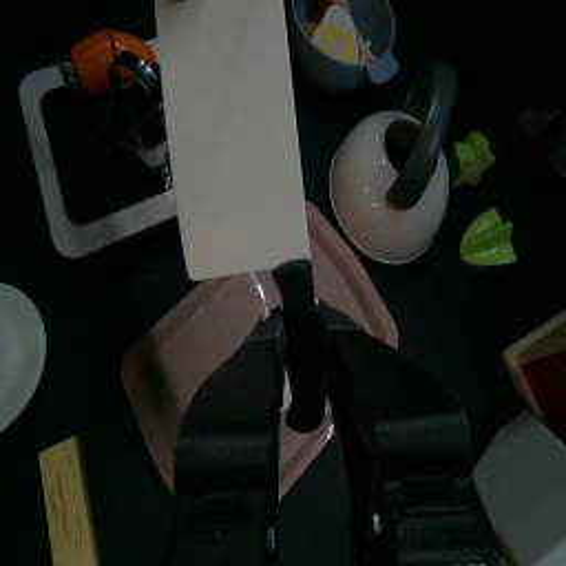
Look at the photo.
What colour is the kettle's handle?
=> The kettle's handle is dark grey.
Estimate the distance that separates the spot at pixel x=162, y=308 and the blade at x=231, y=133. (in cm)
=> 23.9
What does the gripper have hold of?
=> A toy cleaver by its black handle
Answer this for the image: the spot at pixel x=518, y=536 closer to the camera than the spot at pixel x=177, y=266? Yes or no?
=> yes
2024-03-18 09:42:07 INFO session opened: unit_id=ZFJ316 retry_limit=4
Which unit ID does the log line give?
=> The unit ID in the log line is ZFJ316.
what depth is the blade at x=231, y=133 at
(in cm)
=> 12.0
What's the distance between the spot at pixel x=82, y=361 and the spot at pixel x=177, y=266 in cm?
=> 10.6
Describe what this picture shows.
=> A dark gripper is above a dimly lit black surface with toy kitchen items on it, including a kettle, a pink tray, a bowl and pieces of pretend food.
